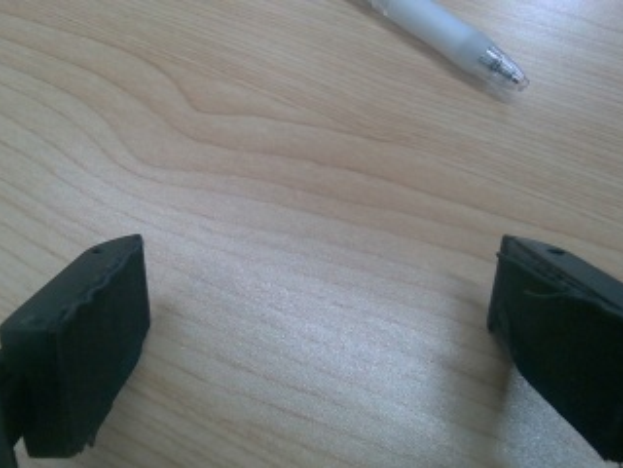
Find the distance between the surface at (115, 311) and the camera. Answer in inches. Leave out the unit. 2.8
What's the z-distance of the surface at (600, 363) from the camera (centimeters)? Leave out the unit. 6.6
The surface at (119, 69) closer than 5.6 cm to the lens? No.
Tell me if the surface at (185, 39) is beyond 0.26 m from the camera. No.
